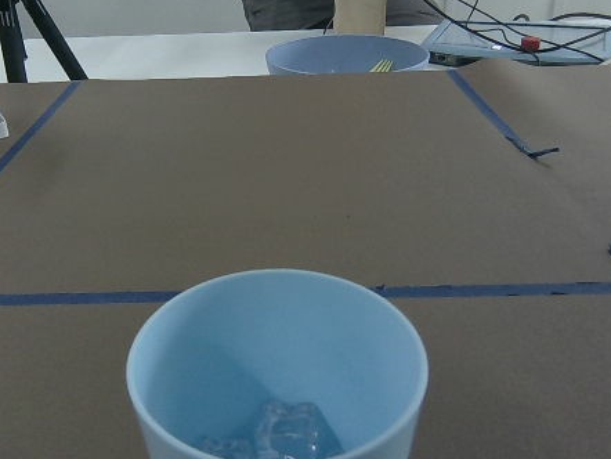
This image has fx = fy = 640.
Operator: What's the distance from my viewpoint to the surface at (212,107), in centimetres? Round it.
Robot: Roughly 59 centimetres from the viewpoint.
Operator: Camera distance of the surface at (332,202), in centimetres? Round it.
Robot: I'd estimate 43 centimetres.
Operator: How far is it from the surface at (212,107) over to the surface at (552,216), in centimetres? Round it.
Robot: Approximately 32 centimetres.
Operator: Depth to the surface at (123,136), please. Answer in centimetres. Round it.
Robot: About 53 centimetres from the camera.
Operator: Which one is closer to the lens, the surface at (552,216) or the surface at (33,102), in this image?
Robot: Should be the surface at (552,216).
